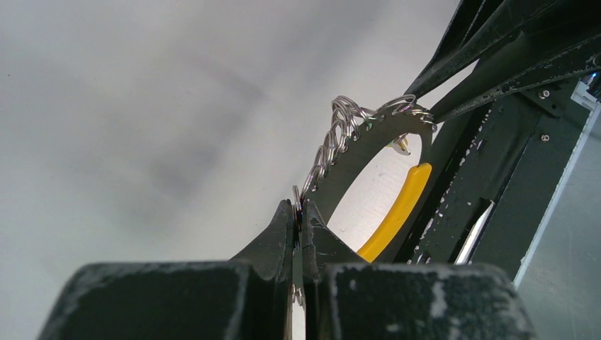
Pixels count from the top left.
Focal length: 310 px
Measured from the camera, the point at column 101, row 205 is 30.1 centimeters away.
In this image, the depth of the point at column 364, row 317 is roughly 3.0 centimeters.
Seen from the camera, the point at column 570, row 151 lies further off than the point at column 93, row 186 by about 7.0 centimeters.
